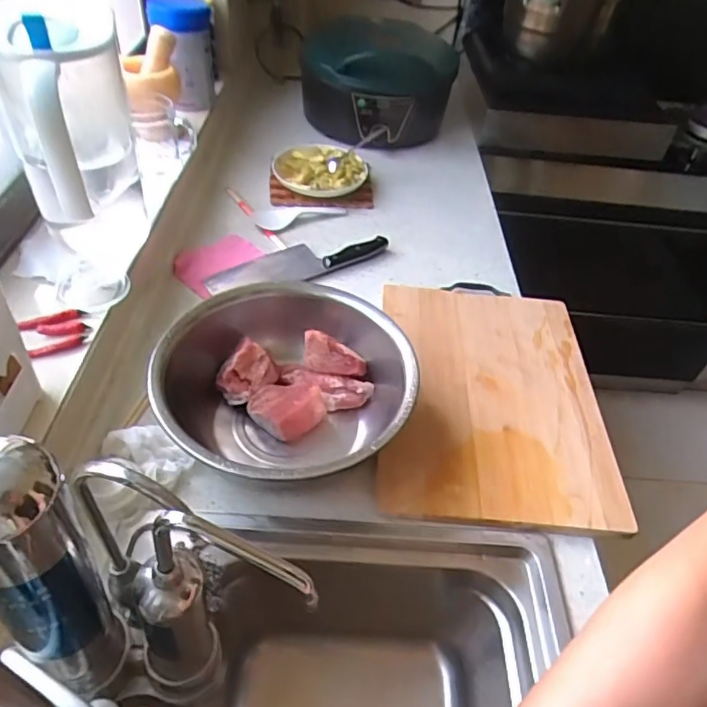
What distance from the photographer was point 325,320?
69.4 centimetres

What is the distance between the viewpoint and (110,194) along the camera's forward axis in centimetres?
67.5

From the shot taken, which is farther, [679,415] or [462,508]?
[679,415]

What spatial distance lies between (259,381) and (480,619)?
1.167ft

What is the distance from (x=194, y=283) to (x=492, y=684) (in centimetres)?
65.2

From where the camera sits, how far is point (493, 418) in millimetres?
677

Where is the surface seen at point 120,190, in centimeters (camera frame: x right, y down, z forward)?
(-28.7, -20.1, 68.5)

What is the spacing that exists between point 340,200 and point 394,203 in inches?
4.26

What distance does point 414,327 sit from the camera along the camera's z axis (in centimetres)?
75.8

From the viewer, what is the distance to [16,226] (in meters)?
0.667

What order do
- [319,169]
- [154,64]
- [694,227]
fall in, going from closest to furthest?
[154,64] < [319,169] < [694,227]

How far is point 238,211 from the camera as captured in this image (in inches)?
38.06

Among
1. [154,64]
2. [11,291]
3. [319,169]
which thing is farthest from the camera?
[319,169]

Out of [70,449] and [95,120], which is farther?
[95,120]

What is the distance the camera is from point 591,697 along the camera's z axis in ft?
0.982

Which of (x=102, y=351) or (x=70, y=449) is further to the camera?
(x=102, y=351)

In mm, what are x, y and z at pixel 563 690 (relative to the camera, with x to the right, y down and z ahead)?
(116, 185, 306)

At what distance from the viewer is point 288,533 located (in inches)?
21.96

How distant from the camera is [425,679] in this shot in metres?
0.651

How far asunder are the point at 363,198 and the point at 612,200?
2.609ft

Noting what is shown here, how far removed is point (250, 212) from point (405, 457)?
0.555 m

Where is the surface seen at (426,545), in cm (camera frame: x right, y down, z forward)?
(7.3, 19.4, 56.3)

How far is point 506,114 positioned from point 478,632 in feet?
3.447
